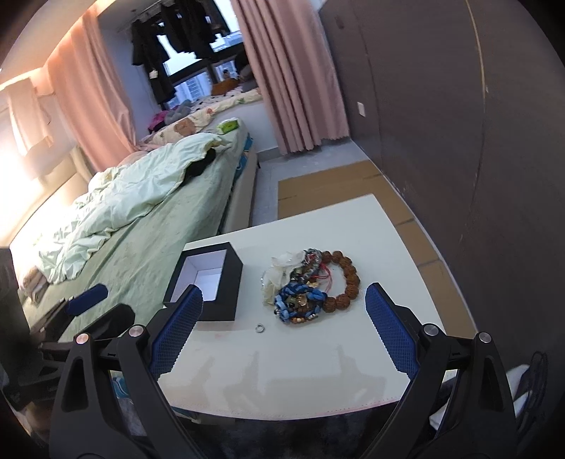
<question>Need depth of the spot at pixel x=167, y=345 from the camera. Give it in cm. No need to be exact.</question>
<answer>Roughly 7 cm.</answer>
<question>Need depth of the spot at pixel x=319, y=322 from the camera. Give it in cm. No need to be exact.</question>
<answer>Roughly 27 cm.</answer>
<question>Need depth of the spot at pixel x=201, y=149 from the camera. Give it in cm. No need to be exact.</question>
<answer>Roughly 87 cm.</answer>
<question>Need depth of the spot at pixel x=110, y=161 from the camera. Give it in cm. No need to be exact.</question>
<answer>Roughly 172 cm.</answer>
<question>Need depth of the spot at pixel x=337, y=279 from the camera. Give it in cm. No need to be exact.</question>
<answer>Roughly 31 cm.</answer>
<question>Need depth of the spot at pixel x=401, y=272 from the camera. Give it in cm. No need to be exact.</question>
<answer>Roughly 28 cm.</answer>
